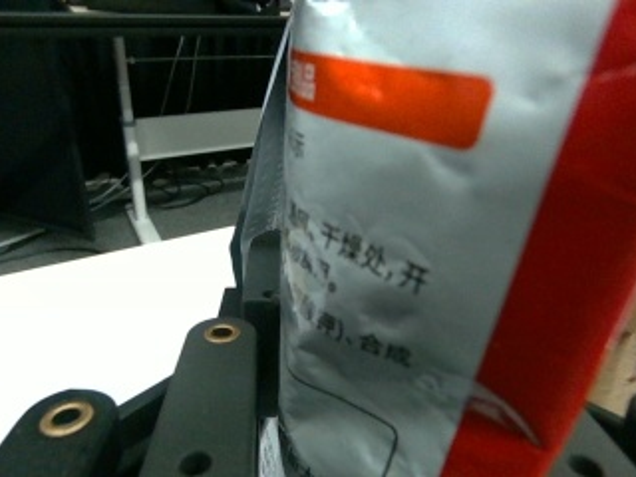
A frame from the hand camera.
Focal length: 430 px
Q: From where the camera sits, does the spot at (177, 34) lie nearer than the spot at (193, 426)?
A: nope
Q: Distance of the spot at (481, 267) from the lens?
A: 0.05m
Q: Say whether the spot at (169, 120) is located less than 2m from the camera that shot this.
A: yep
Q: In three-dimensional space, how far apart are the spot at (16, 185) and the spot at (481, 267)?
A: 1.53m
Q: Report the point-to-point distance between the spot at (193, 426) and the spot at (169, 120).
A: 1.57m
